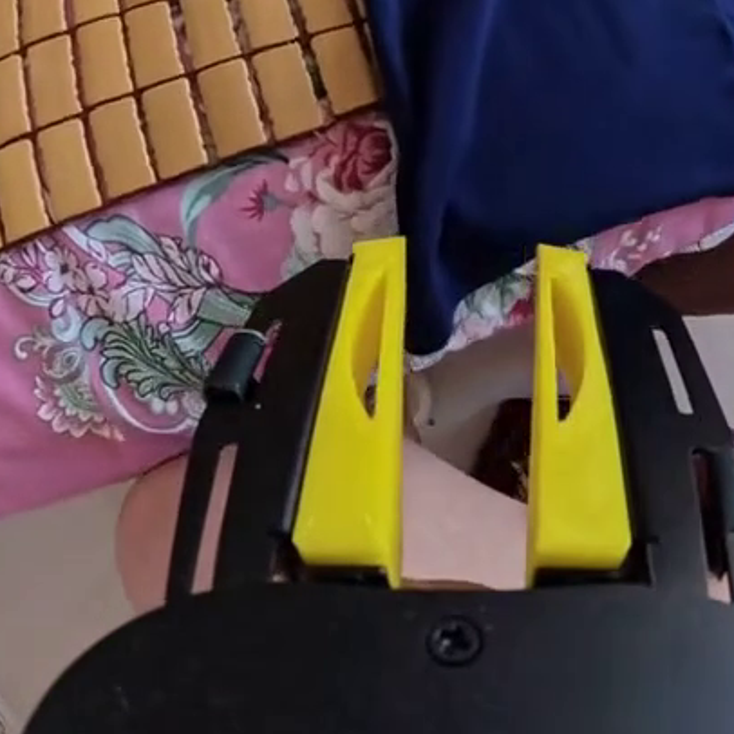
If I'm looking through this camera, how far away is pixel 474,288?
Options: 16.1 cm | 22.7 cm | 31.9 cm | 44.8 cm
22.7 cm
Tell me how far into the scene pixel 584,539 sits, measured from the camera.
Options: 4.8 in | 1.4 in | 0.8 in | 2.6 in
2.6 in
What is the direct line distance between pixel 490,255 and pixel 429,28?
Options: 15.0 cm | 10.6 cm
10.6 cm
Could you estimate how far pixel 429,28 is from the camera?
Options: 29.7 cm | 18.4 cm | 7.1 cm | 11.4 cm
18.4 cm
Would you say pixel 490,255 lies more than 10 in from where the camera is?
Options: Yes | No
No
